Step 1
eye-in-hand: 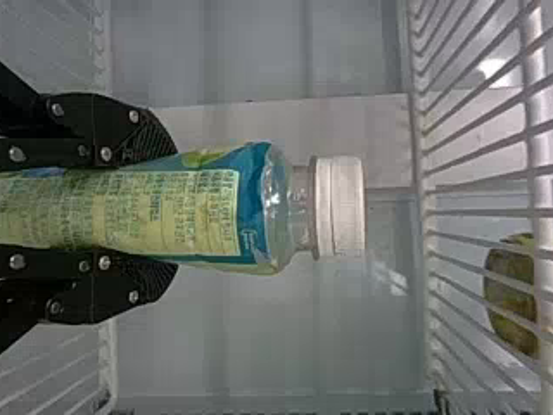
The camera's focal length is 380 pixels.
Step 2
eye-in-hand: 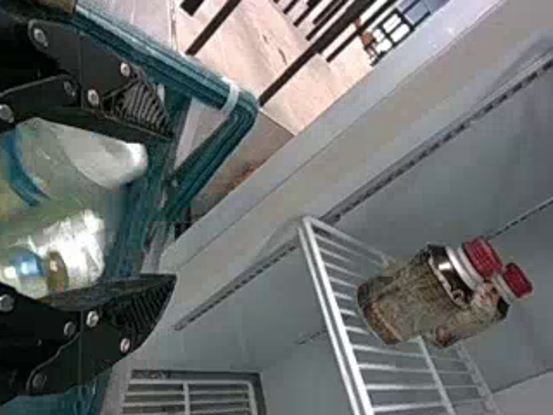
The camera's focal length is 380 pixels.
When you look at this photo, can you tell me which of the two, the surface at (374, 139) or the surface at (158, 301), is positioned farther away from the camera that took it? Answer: surface at (374, 139)
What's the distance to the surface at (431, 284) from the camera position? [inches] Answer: 12.4
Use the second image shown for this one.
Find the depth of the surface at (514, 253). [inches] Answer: 21.6
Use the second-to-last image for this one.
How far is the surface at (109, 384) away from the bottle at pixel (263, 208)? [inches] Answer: 11.2
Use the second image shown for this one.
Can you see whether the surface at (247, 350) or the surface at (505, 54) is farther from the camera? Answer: surface at (247, 350)
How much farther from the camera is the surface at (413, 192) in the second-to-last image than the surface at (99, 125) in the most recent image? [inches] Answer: 7.3
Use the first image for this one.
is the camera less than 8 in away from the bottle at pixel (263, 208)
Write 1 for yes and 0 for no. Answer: 1
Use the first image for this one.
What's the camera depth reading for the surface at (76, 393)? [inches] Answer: 12.9
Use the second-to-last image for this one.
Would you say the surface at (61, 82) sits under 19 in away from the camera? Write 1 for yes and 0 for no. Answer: 1
